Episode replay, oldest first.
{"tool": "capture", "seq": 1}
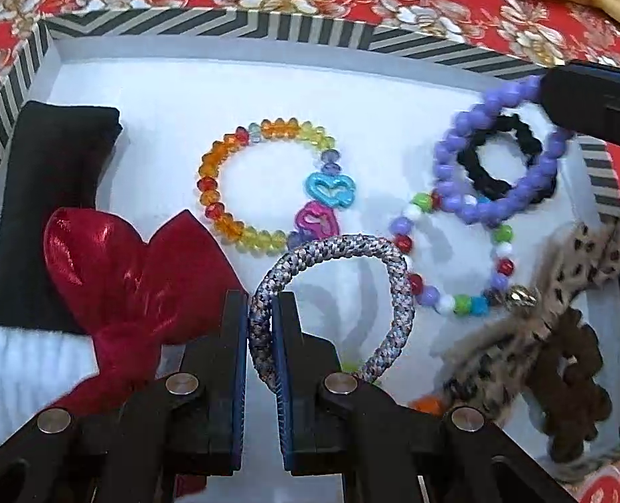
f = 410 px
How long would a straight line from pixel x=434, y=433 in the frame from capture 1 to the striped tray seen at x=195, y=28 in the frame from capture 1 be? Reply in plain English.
~20.4 cm
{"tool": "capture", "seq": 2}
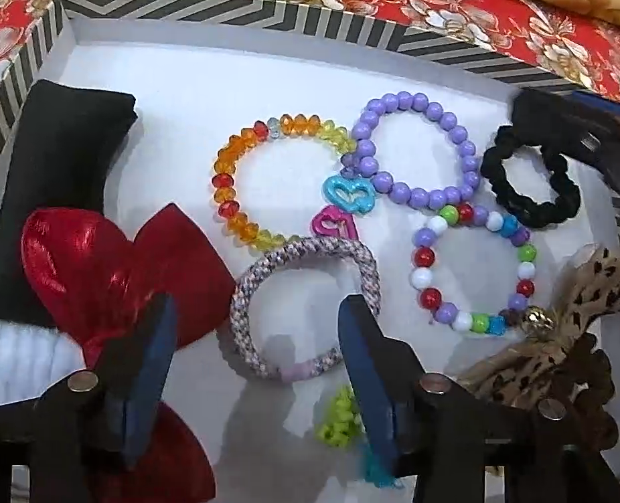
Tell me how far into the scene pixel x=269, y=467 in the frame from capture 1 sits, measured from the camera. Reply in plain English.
Maybe 15.3 cm.
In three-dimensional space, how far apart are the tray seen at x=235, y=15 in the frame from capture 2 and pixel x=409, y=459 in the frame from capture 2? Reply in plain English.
Around 19.5 cm.
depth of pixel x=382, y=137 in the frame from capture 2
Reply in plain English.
Looks like 19.6 cm.
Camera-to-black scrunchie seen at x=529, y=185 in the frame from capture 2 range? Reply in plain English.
Roughly 20.7 cm.
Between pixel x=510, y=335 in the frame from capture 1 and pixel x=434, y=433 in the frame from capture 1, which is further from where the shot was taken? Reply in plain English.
Pixel x=510, y=335 in the frame from capture 1.
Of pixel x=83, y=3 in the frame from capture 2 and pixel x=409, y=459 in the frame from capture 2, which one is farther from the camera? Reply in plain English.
My answer is pixel x=83, y=3 in the frame from capture 2.
